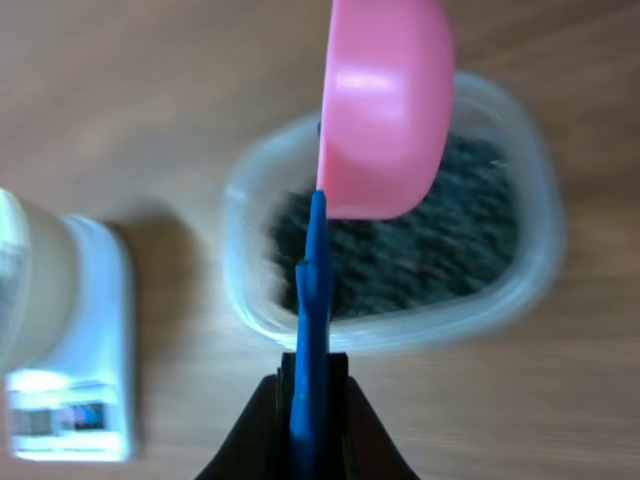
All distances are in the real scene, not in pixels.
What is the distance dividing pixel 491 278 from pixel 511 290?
3.3 cm

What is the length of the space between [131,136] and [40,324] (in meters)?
0.20

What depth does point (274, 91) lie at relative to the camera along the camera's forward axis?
1.145 ft

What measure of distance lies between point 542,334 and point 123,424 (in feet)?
1.03

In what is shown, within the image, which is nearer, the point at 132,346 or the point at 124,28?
the point at 132,346

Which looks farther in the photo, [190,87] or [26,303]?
[190,87]

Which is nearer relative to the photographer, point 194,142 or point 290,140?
point 290,140

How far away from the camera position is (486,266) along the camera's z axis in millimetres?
209

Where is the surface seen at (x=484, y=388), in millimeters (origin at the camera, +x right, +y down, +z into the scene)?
(89, 80, 234)

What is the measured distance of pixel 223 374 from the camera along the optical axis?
1.057ft

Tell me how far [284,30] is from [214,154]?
0.12 meters

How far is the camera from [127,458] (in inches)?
13.93

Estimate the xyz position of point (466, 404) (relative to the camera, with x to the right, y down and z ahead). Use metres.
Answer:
(0.080, 0.090, 0.237)

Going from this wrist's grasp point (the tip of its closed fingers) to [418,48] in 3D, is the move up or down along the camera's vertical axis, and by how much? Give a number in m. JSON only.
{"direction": "up", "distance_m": 0.087}

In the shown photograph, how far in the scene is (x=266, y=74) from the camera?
357mm

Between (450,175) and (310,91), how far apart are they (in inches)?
5.86

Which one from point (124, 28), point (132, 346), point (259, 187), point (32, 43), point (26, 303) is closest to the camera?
point (259, 187)

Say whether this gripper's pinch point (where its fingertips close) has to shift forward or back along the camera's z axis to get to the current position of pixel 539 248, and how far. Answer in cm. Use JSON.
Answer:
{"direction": "forward", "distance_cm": 7.5}

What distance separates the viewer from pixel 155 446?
1.122ft

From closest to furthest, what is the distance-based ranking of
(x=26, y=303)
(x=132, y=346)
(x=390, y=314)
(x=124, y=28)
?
(x=390, y=314) → (x=26, y=303) → (x=132, y=346) → (x=124, y=28)

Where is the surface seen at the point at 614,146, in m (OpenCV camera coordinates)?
(0.153, -0.049, 0.225)

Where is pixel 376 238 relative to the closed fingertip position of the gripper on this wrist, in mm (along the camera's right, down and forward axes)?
(33, -36, 143)

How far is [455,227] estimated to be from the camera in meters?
0.22

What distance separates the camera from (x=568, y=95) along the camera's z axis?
0.24 m

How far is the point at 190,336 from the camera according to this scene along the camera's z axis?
344 mm

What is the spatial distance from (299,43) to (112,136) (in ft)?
0.77

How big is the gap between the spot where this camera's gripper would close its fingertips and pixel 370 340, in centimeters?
10.6
